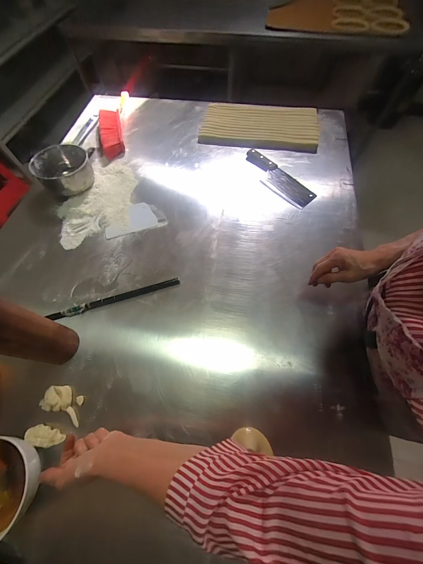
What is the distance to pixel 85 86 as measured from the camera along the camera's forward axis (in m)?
2.07

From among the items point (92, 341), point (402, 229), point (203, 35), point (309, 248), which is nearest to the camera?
point (92, 341)

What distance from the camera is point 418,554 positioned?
0.453 feet

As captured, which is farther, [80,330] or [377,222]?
[377,222]

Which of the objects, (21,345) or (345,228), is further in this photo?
(345,228)

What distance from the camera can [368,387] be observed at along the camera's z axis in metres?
0.45

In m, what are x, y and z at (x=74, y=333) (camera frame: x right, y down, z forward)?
(-0.320, 0.119, 0.528)

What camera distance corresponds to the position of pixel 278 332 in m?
0.54

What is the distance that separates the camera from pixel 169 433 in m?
0.45

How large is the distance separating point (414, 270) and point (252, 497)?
0.997 ft

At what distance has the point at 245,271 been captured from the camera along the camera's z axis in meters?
0.60

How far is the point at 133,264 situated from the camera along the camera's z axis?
618mm

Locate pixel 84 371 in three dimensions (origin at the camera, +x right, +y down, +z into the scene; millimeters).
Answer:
(-281, 197, 499)

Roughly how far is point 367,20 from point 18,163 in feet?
8.62

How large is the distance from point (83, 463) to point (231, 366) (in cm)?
30.1

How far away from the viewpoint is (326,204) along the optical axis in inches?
27.54

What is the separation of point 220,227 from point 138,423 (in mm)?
524

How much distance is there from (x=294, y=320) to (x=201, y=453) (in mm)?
357

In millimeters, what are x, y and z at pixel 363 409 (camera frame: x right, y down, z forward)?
(296, 249, 441)

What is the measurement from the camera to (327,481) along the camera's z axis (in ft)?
0.66

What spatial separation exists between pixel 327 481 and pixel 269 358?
307 mm

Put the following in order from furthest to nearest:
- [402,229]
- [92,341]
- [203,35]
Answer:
[402,229] > [203,35] > [92,341]

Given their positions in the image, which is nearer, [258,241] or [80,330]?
[80,330]
